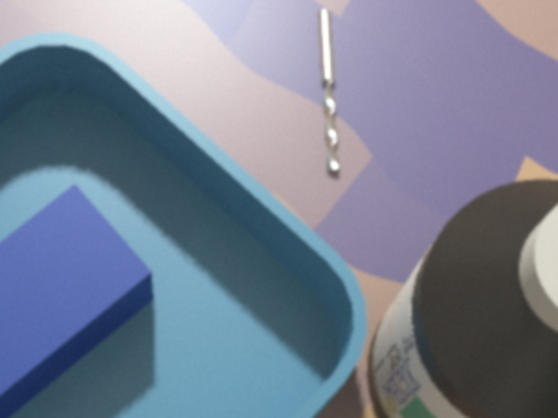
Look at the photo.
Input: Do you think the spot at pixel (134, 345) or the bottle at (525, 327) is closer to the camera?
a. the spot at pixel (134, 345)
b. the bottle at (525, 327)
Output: b. the bottle at (525, 327)
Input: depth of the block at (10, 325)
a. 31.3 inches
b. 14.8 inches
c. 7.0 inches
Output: b. 14.8 inches
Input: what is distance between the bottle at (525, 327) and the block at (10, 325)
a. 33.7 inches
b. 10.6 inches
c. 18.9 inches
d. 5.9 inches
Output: d. 5.9 inches
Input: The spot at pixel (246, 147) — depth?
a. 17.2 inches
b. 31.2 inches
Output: a. 17.2 inches
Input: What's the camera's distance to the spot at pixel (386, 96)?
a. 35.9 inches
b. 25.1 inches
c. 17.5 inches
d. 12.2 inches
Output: c. 17.5 inches
